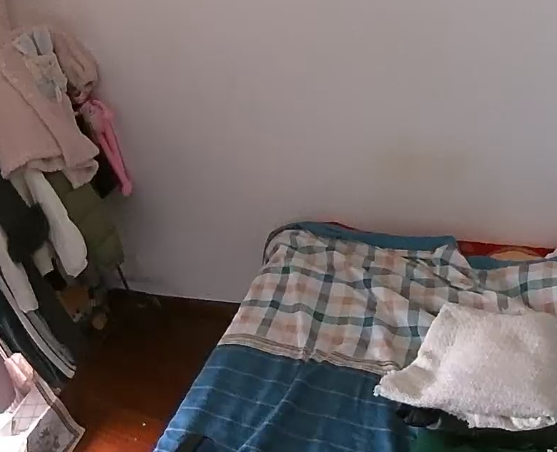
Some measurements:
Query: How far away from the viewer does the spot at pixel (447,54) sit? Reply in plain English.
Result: Depth: 115 cm.
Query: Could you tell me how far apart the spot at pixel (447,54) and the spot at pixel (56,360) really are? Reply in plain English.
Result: They're about 166 cm apart.
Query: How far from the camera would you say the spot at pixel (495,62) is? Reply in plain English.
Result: It's roughly 109 cm from the lens.
